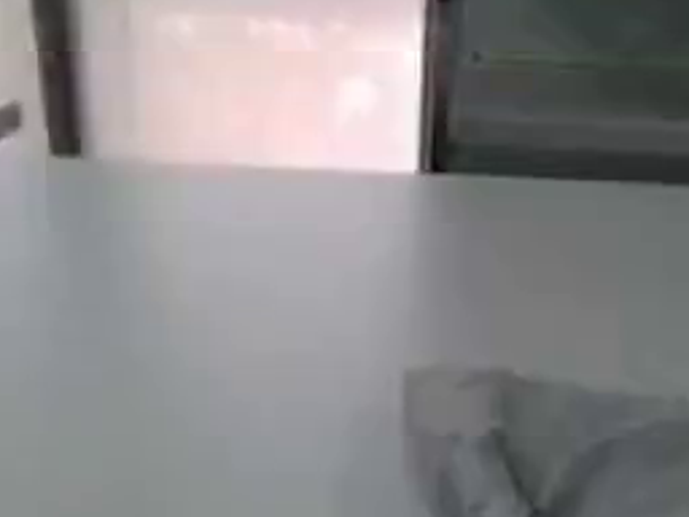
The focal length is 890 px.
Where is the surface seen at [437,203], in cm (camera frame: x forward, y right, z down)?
(52.9, 5.6, -3.2)

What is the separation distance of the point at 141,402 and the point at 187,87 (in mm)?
1504

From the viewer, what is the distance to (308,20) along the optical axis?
5.454 ft

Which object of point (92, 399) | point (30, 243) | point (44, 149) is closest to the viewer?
point (92, 399)

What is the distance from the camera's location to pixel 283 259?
438mm

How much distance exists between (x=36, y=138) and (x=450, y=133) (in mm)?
1088

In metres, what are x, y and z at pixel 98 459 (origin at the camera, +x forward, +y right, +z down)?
(0.273, -0.073, 0.061)

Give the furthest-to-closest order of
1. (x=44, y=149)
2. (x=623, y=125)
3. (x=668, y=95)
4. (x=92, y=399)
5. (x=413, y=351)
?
1. (x=44, y=149)
2. (x=668, y=95)
3. (x=623, y=125)
4. (x=413, y=351)
5. (x=92, y=399)

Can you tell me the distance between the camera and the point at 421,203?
0.528 meters

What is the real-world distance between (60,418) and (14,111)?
53.7 cm

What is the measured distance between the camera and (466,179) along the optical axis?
1.904ft

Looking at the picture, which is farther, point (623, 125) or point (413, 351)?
point (623, 125)

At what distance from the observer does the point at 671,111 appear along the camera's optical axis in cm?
115.1

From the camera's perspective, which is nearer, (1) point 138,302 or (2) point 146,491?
(2) point 146,491

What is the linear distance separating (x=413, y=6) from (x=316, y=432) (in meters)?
1.419

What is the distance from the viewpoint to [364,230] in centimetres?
48.4

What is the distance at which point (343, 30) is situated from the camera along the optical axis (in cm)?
165.8

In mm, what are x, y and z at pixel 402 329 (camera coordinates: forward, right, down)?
(363, 25, 30)

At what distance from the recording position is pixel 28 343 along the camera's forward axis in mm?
349

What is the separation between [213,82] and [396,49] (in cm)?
35.2

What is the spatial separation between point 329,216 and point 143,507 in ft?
0.901

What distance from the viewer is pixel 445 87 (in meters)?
1.003

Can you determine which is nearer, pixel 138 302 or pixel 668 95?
pixel 138 302
